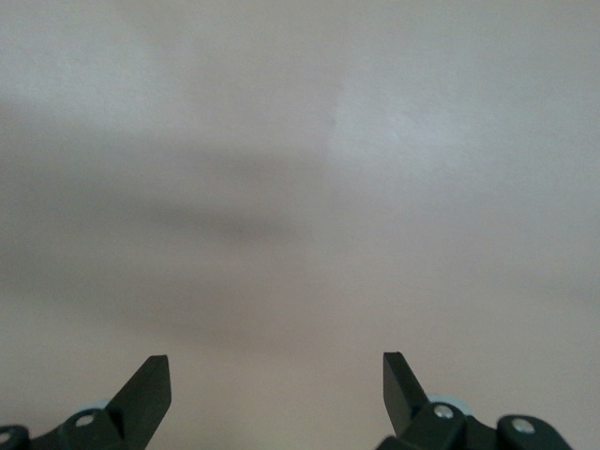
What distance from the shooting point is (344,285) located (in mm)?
560

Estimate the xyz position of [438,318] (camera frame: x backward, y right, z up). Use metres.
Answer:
(-0.561, 0.211, -0.142)

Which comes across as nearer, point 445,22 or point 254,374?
point 445,22

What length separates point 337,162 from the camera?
0.517m

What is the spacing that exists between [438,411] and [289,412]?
58.6cm

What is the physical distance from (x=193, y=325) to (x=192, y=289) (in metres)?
0.065

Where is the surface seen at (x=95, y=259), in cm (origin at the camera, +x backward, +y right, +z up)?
(-57.7, -33.2, -5.2)

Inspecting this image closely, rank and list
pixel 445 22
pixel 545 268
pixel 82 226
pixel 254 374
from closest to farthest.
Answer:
pixel 445 22 < pixel 545 268 < pixel 82 226 < pixel 254 374

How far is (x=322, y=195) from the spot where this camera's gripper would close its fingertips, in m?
0.382

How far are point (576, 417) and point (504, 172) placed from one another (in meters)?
0.425

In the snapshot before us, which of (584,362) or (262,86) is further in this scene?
(584,362)

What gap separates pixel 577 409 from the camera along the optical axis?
0.579 metres

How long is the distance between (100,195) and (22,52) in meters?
0.220

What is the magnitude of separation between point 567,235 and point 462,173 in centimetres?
17.9

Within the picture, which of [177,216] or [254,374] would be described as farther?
[254,374]

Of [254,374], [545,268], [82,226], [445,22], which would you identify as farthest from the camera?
[254,374]

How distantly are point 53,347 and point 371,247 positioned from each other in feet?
1.859

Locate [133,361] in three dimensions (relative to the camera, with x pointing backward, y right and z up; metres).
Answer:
(-0.615, -0.288, -0.231)

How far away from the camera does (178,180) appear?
53.8cm

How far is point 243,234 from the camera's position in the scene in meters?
0.551

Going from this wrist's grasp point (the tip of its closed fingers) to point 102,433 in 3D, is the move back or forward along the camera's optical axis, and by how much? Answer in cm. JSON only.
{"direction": "back", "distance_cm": 6.7}

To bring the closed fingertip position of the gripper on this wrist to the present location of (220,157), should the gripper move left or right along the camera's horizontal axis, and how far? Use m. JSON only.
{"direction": "left", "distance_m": 0.107}

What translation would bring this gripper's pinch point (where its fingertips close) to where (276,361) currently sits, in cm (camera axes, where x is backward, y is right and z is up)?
(-43.5, -3.3, -16.4)

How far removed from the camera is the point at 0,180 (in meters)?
0.554

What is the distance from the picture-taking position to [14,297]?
0.601 meters

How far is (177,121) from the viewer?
518 mm

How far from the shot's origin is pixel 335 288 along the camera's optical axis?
561 mm
